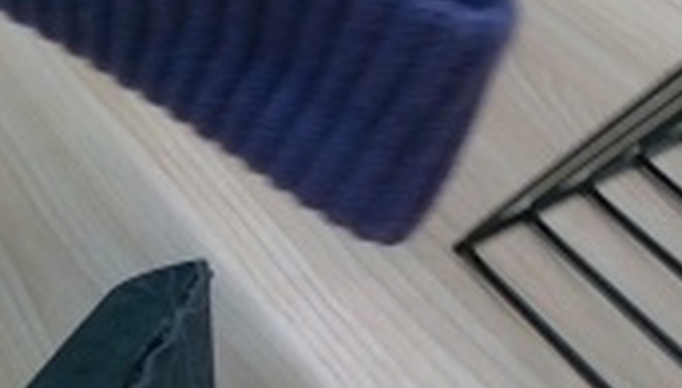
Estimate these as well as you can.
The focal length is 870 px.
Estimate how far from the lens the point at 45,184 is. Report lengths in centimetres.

33.5

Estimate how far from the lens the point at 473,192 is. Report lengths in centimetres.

33.9

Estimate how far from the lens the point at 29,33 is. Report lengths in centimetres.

40.7

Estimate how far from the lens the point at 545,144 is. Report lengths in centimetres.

36.1

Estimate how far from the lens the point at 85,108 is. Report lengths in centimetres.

36.9

